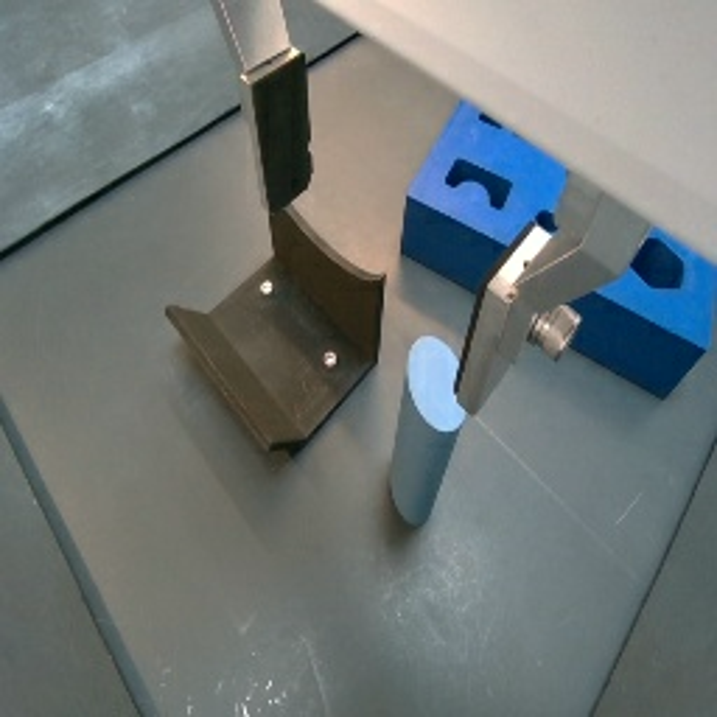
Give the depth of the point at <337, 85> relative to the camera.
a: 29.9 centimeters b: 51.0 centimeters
b
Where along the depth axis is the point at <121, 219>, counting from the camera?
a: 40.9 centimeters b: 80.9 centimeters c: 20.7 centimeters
a
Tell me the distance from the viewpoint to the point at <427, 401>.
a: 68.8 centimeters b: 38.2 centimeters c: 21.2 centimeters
c
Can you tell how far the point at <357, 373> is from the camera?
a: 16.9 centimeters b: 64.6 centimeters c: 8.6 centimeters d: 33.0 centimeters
d
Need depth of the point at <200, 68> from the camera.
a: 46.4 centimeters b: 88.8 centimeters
a
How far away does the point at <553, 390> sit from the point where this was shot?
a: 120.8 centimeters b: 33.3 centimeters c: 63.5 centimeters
b
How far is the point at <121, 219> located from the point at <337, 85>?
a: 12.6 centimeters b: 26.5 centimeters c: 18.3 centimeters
b
